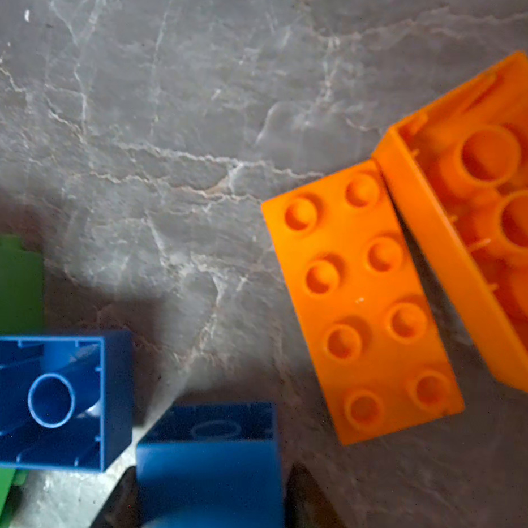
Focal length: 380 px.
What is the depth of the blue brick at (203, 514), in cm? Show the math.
Real span ≈ 3.0 cm
Endpoints: (140, 516), (284, 512)
Apparent span = √((284 - 140)² + (516 - 512)²) = 144 px
Distance = focal length × real span / apparent span = 380 × 3.0 / 144 = 7.9 cm
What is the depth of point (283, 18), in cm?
11.6
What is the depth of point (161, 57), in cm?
12.2
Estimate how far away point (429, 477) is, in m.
0.103
